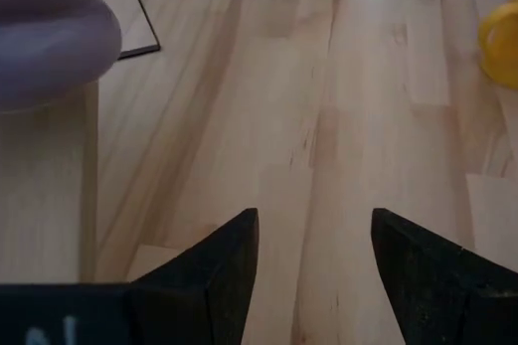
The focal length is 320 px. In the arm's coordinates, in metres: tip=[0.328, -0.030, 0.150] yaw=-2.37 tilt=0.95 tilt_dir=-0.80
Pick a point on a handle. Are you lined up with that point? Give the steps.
Handle: at (512, 10)
Going straight down, the gripper lands at: (307, 313)
Offset right in the picture ≈ 0.184 m
Offset up in the picture ≈ 0.227 m
Picture right, in the arm's axes = (cos(yaw), sin(yaw)) = (cos(-2.37), sin(-2.37)) = (-0.717, -0.697)
Picture up, in the arm's axes = (-sin(yaw), cos(yaw)) = (0.697, -0.717)
Move = offset right · picture right + offset up · picture up = 0.184 · (-0.717, -0.697) + 0.227 · (0.697, -0.717) = (0.026, -0.291) m
Goal = tip + move = (0.328, -0.030) + (0.026, -0.291) = (0.354, -0.321) m
Distance to move = √(0.026² + (-0.291)²) = 0.292 m
Lined up (within 0.02 m)? 0.292 ≥ 0.02, so no
